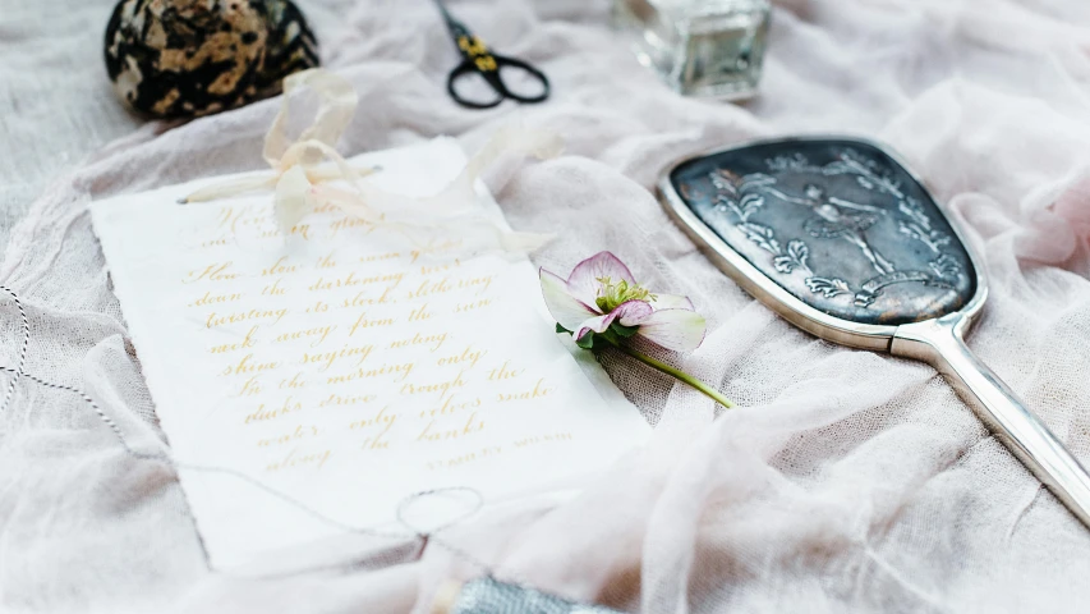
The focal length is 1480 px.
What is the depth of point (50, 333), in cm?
50.1
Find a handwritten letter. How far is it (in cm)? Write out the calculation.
Pixel: (345, 362)
Endpoints: (119, 297), (644, 435)
Span in pixels = √((644 - 119)² + (435 - 297)²) = 543 px
Real span ≈ 18.2 cm
Distance = focal length × real span / span in pixels = 1480 × 18.2 / 543 = 49.6 cm
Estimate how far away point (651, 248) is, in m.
0.55
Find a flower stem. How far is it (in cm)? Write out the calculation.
Pixel: (674, 372)
Endpoints: (598, 337), (734, 404)
Span in pixels = √((734 - 598)² + (404 - 337)²) = 152 px
Real span ≈ 5.0 cm
Distance = focal length × real span / span in pixels = 1480 × 5.0 / 152 = 48.7 cm
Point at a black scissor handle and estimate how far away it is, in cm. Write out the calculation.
Pixel: (495, 79)
Endpoints: (449, 78), (547, 82)
Span in pixels = √((547 - 449)² + (82 - 78)²) = 98 px
Real span ≈ 4.3 cm
Distance = focal length × real span / span in pixels = 1480 × 4.3 / 98 = 64.9 cm
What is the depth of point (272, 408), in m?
0.48
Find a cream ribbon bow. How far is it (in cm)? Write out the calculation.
Pixel: (368, 200)
Endpoints: (189, 195), (550, 238)
Span in pixels = √((550 - 189)² + (238 - 195)²) = 364 px
Real span ≈ 13.8 cm
Distance = focal length × real span / span in pixels = 1480 × 13.8 / 364 = 56.1 cm
